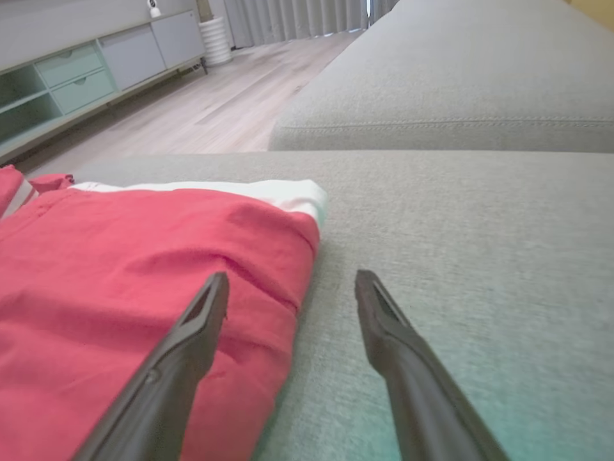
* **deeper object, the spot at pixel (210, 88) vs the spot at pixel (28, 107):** the spot at pixel (210, 88)
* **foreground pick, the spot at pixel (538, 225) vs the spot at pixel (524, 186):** the spot at pixel (538, 225)
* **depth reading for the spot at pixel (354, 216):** 20 cm
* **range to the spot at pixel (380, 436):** 10 cm
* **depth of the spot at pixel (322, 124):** 48 cm
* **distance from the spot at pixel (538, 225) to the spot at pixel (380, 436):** 14 cm
